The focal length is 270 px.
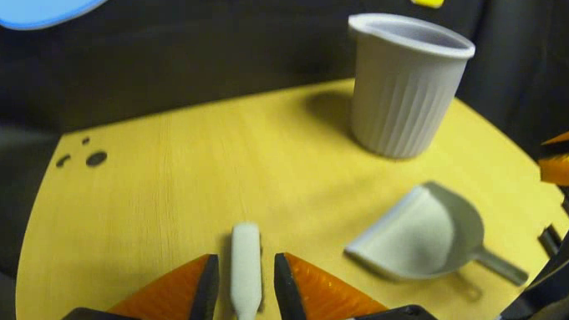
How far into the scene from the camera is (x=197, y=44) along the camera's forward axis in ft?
1.428

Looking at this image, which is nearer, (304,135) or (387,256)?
(387,256)

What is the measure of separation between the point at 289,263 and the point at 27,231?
0.467 metres

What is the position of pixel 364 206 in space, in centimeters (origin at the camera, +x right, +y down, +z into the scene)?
(12.8, 8.4, 40.5)

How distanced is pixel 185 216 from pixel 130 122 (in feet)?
1.106

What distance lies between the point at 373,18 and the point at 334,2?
0.319ft

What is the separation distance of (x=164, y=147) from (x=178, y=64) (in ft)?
0.622

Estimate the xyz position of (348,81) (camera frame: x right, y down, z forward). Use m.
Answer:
(0.177, -0.234, 0.679)

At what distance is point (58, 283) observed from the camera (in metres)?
0.241

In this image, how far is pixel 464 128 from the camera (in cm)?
56.3

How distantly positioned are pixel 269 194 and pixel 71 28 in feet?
1.551

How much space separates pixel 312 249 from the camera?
1.141 ft

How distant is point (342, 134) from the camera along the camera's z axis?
538mm

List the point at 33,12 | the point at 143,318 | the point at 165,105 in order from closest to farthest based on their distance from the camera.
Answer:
1. the point at 143,318
2. the point at 33,12
3. the point at 165,105

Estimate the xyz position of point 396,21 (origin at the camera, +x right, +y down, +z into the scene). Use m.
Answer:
(0.241, -0.304, 0.439)

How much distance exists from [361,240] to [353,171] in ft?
0.485

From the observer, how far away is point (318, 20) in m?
0.488

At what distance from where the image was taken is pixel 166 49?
41.5 centimetres

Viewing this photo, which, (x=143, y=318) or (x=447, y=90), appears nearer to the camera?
(x=143, y=318)

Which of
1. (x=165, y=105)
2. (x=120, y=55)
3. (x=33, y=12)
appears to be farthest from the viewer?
(x=165, y=105)

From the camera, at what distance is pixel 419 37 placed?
445mm

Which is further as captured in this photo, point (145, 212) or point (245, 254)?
point (145, 212)

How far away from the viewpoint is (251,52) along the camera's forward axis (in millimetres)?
498
